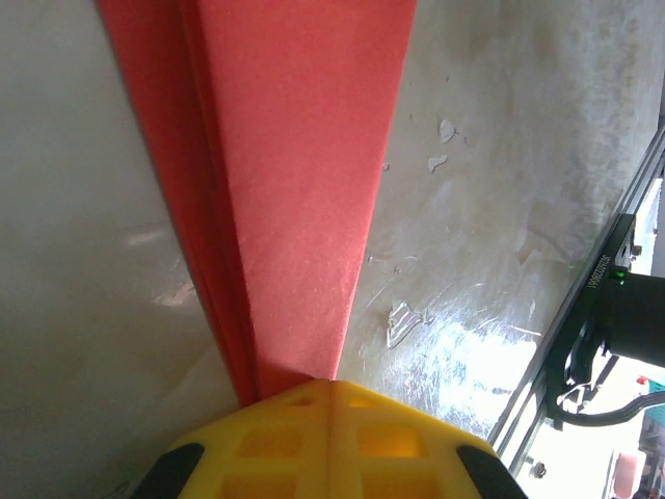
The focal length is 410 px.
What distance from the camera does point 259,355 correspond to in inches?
3.08

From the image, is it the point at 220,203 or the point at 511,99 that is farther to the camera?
the point at 511,99

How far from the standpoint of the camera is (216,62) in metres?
0.061

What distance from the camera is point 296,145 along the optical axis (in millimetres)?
75

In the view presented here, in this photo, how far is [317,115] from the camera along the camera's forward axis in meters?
0.077

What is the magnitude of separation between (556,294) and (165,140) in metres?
0.241

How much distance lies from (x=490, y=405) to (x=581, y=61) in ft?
0.573

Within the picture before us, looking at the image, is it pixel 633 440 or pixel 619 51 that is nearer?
pixel 619 51

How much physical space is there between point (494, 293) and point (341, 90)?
0.119 metres

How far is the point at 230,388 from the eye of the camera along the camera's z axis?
0.254ft

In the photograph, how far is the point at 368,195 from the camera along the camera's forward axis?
0.093 m

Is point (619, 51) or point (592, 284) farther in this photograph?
point (592, 284)

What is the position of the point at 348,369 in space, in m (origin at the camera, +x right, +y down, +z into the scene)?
(0.006, 0.030, 0.104)

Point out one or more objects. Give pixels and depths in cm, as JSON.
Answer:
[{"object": "paper", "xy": [302, 187], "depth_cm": 7.8}]

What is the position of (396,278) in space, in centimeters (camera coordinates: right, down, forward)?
(1.9, 0.7, 11.3)

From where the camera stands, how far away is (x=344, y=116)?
0.269 ft

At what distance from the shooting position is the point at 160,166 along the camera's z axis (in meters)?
0.061

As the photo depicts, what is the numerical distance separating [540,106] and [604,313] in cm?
18.4
